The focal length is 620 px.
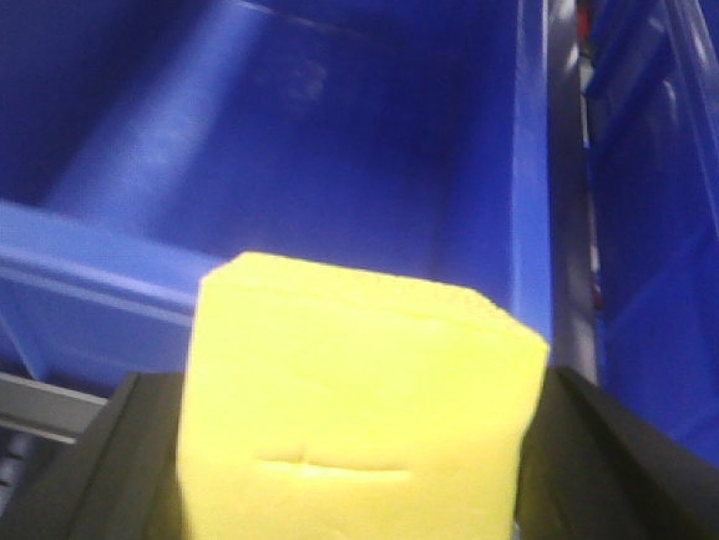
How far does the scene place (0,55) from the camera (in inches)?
15.30

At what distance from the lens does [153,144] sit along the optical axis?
49.8 centimetres

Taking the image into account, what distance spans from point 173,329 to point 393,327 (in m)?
0.187

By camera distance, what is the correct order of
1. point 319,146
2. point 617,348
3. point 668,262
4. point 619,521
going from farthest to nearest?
point 319,146, point 617,348, point 668,262, point 619,521

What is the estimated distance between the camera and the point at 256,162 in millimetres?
508

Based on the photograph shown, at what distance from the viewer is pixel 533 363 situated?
0.085m

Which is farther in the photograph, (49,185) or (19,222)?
(49,185)

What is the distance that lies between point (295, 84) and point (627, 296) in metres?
0.342

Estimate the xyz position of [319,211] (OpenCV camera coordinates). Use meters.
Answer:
(-0.032, -0.047, 0.489)

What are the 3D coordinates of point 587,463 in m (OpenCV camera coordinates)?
(0.030, 0.026, 0.084)

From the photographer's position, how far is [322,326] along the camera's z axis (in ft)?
0.267

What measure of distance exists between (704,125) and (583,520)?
35.2cm

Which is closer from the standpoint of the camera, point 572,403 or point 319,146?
point 572,403

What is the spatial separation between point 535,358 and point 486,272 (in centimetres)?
22.3

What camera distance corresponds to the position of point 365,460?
8.4cm

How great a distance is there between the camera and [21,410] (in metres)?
0.362

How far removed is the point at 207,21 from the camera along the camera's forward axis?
603 mm
